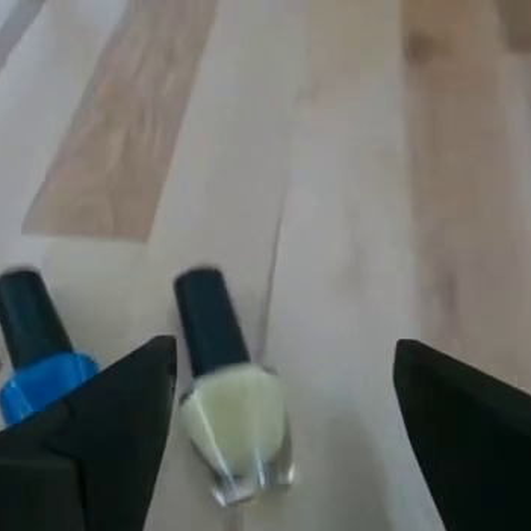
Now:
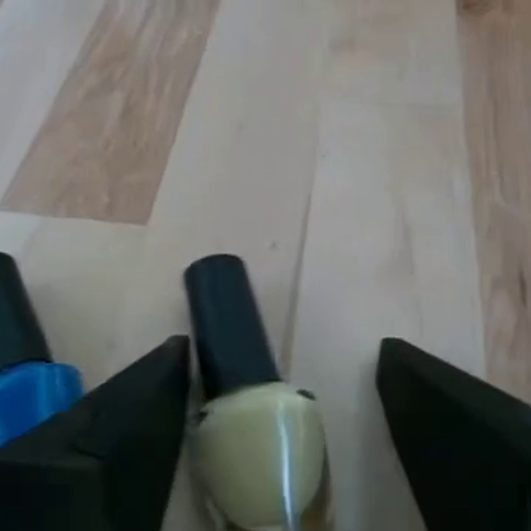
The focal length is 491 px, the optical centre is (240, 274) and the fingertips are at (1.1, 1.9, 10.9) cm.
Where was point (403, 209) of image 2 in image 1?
[358, 228]
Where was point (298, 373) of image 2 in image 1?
[271, 356]
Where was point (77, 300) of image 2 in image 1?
[90, 304]
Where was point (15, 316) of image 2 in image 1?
[46, 319]
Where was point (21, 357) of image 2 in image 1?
[51, 350]
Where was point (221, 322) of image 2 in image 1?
[209, 320]
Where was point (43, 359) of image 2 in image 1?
[68, 350]
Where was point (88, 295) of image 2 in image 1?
[99, 300]
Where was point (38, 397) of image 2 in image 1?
[67, 379]
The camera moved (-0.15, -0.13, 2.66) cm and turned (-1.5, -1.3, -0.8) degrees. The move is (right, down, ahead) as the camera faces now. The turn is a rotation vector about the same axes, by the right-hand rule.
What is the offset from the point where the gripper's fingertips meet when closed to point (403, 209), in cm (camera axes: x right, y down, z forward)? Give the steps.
In image 1: (358, 228)
Lens distortion: small
Without the rotation = (358, 228) rotated by (1.5, 1.3, 0.8) degrees = (371, 216)
Disparity in x = 371 - 403 = -32 px
Pixels from centre = 371 - 240 = 131 px
Depth = (focal length * move right - pixels from centre * move ahead) / disparity = (491 * (-0.15) - 131 * 2.66) / (-32) = (-73.65 - 348.46) / (-32) = -422.11 / (-32) = 13.2 cm
Right of the camera = (x - centre x) * depth / focal length = (403 - 240) * 13.2 / 491 = 4.4 cm
Down from the camera = (y - centre y) * depth / focal length = (209 - 274) * 13.2 / 491 = -1.7 cm
From the fingertips = (right, down, depth) - fingertips = (4.4, -1.7, 13.2) - (1.1, 1.9, 10.9) = (3.3, -3.6, 2.3) cm
Between the fingers? no
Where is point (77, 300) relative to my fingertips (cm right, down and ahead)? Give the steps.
In image 1: (90, 304)
Lens distortion: small
Without the rotation = (90, 304) rotated by (1.5, 1.3, 0.8) degrees = (102, 289)
Disparity in x = 102 - 77 = 25 px
Pixels from centre = 102 - 240 = -138 px
Depth = (focal length * move right - pixels from centre * move ahead) / disparity = (491 * (-0.15) - (-138) * 2.66) / 25 = (-73.65 - (-367.08)) / 25 = 293.43 / 25 = 11.7 cm
Right of the camera = (x - centre x) * depth / focal length = (77 - 240) * 11.7 / 491 = -3.9 cm
Down from the camera = (y - centre y) * depth / focal length = (300 - 274) * 11.7 / 491 = 0.6 cm
From the fingertips = (right, down, depth) - fingertips = (-3.9, 0.6, 11.7) - (1.1, 1.9, 10.9) = (-5.0, -1.3, 0.8) cm
Between the fingers? maybe
